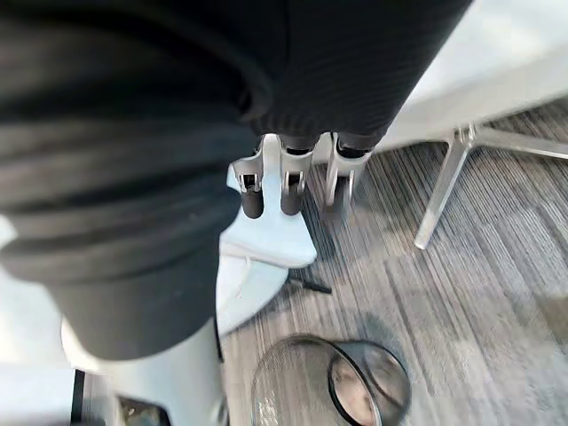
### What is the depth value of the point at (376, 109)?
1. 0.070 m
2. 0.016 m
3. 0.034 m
1

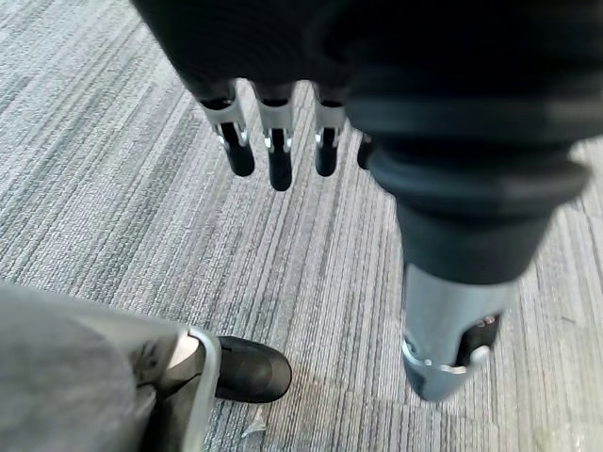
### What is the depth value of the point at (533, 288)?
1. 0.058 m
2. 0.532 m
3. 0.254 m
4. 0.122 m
2

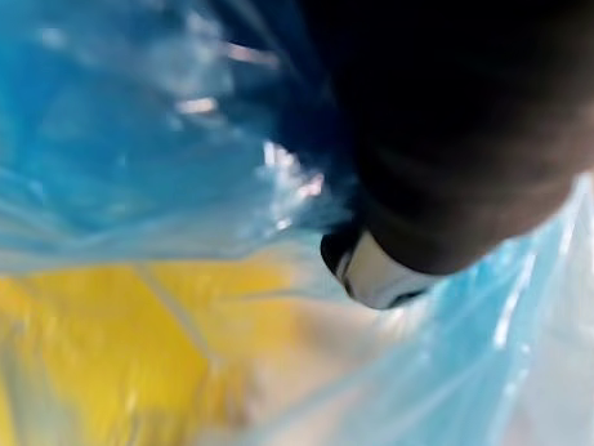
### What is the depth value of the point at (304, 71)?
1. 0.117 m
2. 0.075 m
1

